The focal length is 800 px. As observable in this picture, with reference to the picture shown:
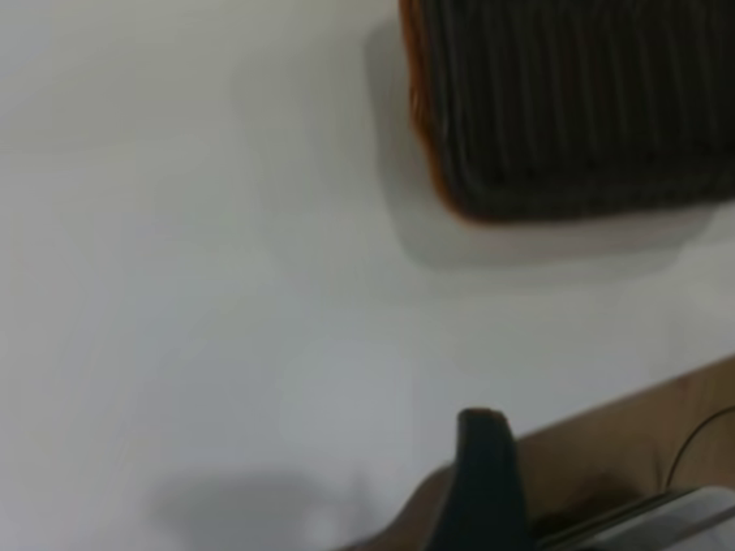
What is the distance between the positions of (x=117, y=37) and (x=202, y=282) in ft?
0.634

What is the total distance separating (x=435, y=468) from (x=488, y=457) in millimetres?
464

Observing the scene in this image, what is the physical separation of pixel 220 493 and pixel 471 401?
7.21 inches

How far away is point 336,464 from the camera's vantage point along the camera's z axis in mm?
550

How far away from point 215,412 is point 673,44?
41.5cm

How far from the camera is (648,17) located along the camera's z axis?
575mm

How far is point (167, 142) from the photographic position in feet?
1.920

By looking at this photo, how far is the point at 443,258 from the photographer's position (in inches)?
23.18

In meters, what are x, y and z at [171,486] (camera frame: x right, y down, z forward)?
(-0.130, 0.141, 0.537)

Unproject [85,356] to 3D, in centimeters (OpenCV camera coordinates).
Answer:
(-19.0, 5.5, 54.9)

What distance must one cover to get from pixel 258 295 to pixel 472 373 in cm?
16.3

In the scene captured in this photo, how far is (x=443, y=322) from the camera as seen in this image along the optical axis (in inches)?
22.77

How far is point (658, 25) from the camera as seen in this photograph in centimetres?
57.6

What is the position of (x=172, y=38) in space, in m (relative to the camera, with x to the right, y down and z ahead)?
(-0.144, -0.176, 0.602)

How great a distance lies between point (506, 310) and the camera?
0.585m

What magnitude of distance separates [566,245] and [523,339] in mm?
81

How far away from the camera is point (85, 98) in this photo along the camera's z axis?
586mm

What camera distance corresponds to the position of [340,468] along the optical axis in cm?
55.0
